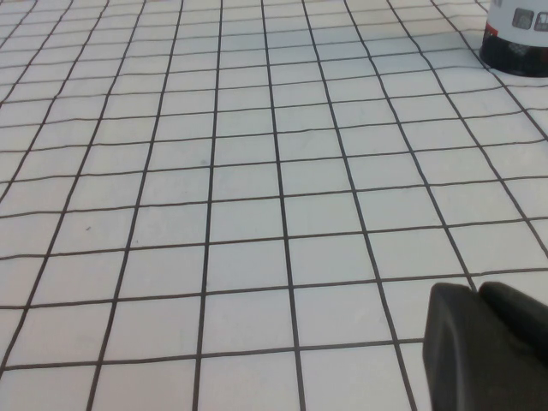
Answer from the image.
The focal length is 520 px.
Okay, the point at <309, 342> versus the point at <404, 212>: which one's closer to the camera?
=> point at <309, 342>
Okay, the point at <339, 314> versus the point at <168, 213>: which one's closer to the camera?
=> point at <339, 314>
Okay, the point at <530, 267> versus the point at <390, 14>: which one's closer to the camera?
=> point at <530, 267>
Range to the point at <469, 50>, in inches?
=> 19.5
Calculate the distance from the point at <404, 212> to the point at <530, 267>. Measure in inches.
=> 3.0
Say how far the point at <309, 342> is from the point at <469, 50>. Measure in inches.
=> 14.3
